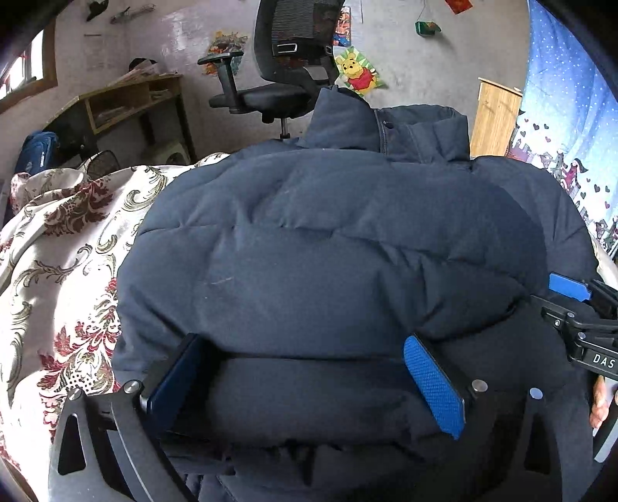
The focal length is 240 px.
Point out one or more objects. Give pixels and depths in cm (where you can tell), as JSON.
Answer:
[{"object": "office chair", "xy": [285, 58]}, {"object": "floral bedspread", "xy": [65, 246]}, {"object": "navy puffer jacket", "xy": [328, 246], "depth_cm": 10.8}]

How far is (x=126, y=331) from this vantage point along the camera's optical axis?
0.10 m

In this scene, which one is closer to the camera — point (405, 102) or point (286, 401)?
point (286, 401)

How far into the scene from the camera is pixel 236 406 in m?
0.08

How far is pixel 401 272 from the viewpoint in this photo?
0.10 metres

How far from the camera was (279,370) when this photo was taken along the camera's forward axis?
9.5 centimetres

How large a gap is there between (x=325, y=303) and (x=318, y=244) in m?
0.03

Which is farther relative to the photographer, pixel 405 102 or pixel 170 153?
pixel 405 102

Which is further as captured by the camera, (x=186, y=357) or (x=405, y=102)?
(x=405, y=102)

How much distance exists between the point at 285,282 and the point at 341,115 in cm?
22.6

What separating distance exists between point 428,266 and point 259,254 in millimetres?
80

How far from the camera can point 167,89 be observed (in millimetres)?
923

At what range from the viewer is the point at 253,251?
4.38 inches

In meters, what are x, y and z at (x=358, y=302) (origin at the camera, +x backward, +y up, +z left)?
(-0.096, -0.014, -0.022)

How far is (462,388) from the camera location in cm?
6.1

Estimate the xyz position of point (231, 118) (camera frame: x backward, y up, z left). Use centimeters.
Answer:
(-141.0, 108.6, 53.4)

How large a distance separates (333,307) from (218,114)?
5.940 feet

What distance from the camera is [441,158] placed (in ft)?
0.81
